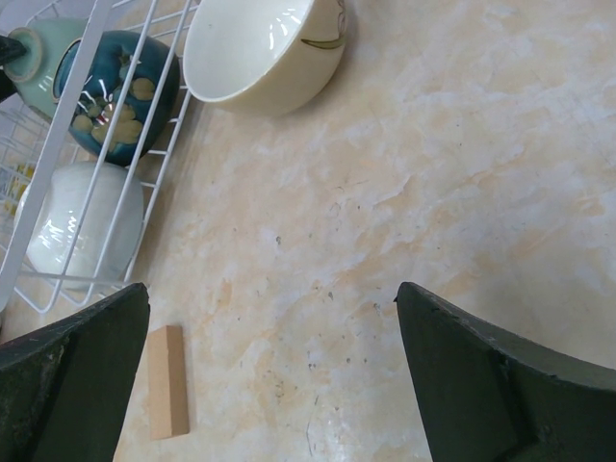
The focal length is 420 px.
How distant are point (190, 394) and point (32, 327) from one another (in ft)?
1.012

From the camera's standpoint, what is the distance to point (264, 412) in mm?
246

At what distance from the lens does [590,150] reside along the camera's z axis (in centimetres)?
18.2

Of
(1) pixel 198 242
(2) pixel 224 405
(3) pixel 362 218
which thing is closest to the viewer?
(3) pixel 362 218

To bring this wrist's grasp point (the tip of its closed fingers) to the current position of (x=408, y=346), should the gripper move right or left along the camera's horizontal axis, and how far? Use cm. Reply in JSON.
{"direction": "right", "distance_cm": 4.6}

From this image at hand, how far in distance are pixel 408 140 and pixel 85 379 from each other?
0.197 m

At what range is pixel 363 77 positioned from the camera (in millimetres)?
268

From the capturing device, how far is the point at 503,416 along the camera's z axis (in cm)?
8.1

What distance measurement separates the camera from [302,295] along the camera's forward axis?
0.251 m

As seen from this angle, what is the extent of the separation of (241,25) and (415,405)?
27.0 centimetres

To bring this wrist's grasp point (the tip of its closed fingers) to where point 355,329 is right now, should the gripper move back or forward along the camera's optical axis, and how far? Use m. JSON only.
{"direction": "forward", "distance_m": 0.076}

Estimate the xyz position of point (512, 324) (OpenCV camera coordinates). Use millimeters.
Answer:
(87, 40, 182)

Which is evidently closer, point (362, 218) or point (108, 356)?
point (108, 356)

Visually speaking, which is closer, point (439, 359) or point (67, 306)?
point (439, 359)

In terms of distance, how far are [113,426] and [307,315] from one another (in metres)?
0.144

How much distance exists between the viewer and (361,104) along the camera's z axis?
26.2cm

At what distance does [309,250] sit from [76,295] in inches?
11.68

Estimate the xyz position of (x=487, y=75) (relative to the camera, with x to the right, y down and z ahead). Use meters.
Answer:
(0.092, -0.080, 0.218)

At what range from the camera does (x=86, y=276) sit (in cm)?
29.6

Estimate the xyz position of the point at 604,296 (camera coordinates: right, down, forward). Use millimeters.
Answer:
(114, 26, 166)

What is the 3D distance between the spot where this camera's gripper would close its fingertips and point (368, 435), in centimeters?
10.6

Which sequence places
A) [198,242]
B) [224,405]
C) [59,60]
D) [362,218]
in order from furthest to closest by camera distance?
[59,60]
[198,242]
[224,405]
[362,218]

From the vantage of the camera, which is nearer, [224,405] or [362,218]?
[362,218]

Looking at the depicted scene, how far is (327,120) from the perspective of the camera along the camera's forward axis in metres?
0.276

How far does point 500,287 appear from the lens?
188 mm

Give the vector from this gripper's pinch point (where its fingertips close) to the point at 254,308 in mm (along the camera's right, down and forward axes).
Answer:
(-23, 29, 124)

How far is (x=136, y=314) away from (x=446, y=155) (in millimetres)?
169
